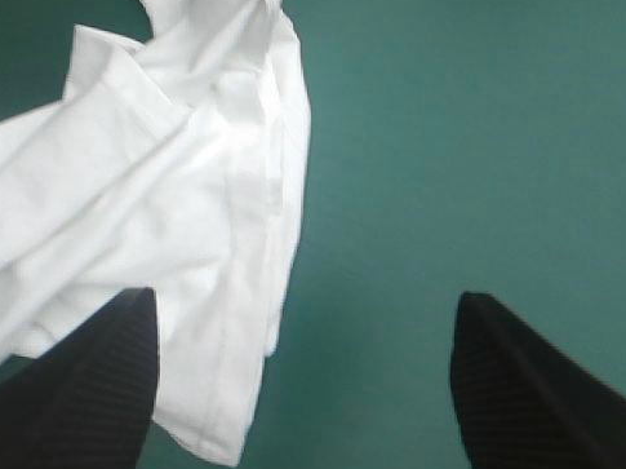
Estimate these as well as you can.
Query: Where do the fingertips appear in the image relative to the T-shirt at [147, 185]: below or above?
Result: below
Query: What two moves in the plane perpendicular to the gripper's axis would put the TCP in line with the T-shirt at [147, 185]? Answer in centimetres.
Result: left 8.9 centimetres, down 6.5 centimetres
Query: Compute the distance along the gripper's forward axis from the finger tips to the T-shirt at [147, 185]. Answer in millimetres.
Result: about 234 millimetres
